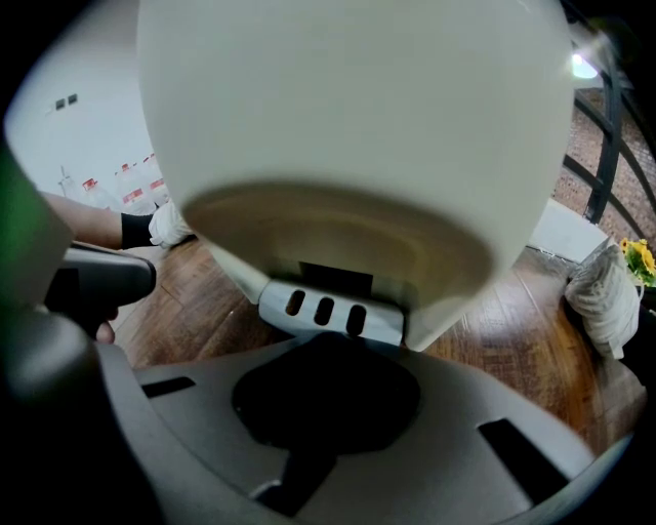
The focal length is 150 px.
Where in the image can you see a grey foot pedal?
(328, 313)

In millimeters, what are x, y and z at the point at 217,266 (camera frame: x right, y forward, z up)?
(-155, 189, -9)

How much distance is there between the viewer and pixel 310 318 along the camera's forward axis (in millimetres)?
105

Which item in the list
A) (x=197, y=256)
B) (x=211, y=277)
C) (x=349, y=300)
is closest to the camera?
(x=349, y=300)

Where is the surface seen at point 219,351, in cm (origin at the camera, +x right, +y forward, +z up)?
(-8.9, 10.0, -7.5)

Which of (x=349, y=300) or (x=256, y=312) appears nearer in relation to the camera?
(x=349, y=300)

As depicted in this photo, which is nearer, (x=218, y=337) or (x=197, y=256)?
(x=218, y=337)

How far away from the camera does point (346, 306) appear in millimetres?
104

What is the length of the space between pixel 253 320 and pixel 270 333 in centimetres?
2.2

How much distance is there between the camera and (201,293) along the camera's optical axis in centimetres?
14.9

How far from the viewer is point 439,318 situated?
61 millimetres

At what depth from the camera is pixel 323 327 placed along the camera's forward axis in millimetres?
102

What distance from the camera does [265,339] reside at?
4.37 inches

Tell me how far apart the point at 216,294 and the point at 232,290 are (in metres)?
0.02

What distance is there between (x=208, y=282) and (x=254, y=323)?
0.325 feet

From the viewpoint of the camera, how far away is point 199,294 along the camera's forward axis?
148mm

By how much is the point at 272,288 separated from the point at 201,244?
243 millimetres

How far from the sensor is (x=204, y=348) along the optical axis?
100 mm
